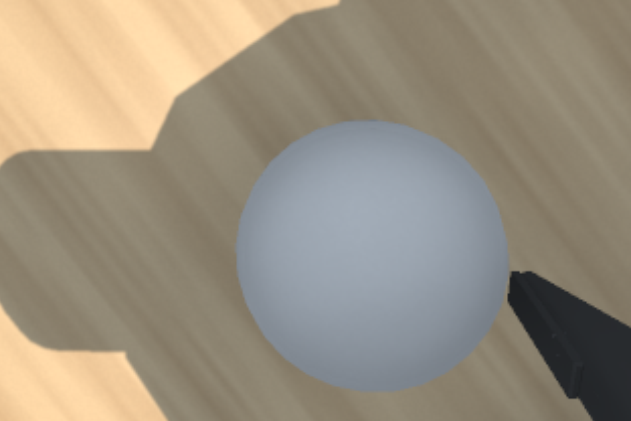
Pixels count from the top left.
<question>Q: lateral offset of the ball from the end effector's fingertips. Give it in millimeters. Tell me briefly.</question>
<answer>Probably 22 millimetres to the right.</answer>
<question>Is 70 millimetres more than the distance from the fingertips to the point at (27,207)?</question>
<answer>Yes.</answer>
